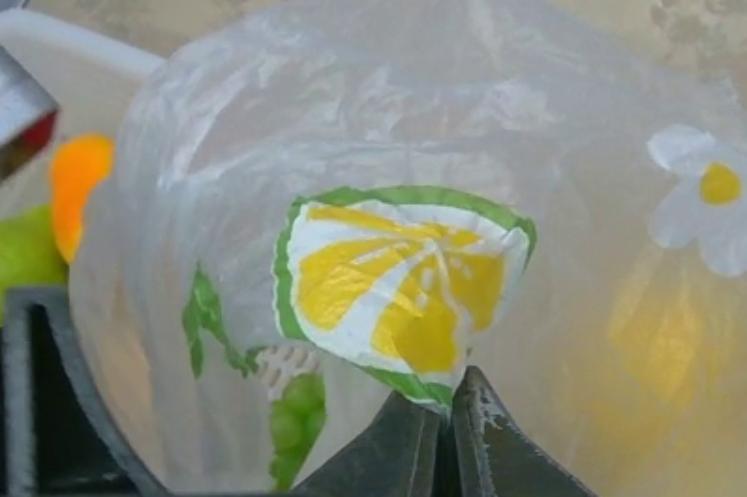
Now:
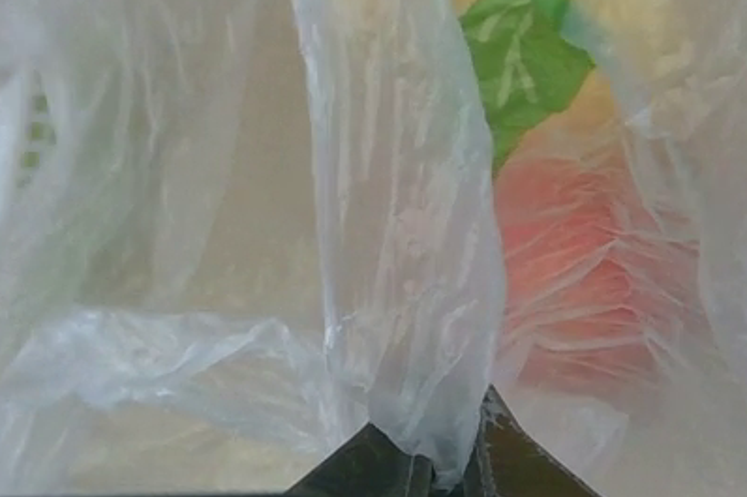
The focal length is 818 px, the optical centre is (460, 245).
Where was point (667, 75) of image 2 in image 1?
out of view
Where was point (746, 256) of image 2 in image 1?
out of view
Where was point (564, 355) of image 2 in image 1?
out of view
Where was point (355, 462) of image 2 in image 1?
on the gripper
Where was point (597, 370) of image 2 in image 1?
out of view
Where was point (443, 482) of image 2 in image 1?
on the gripper
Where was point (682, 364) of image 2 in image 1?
out of view
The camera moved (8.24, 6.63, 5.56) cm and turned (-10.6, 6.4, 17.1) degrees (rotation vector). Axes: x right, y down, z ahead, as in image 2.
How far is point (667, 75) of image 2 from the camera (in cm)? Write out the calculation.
Same point in image 1: out of view, so can't triangulate
Depth ≈ 26.3 cm
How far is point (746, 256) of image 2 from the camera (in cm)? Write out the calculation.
Same point in image 1: out of view, so can't triangulate
Depth ≈ 26.3 cm
